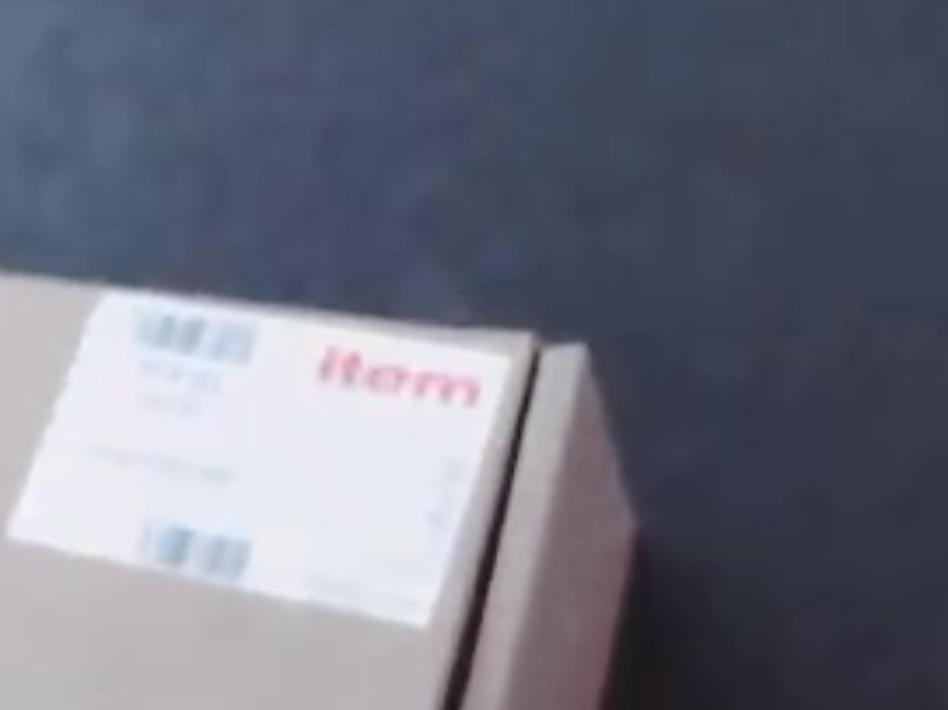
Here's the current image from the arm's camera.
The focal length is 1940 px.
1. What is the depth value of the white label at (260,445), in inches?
It's about 11.5 in away.
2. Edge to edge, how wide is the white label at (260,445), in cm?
Just about 4.4 cm.
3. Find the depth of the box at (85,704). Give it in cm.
The box at (85,704) sits about 28.3 cm away.
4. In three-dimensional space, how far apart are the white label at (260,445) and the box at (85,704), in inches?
About 1.9 in apart.
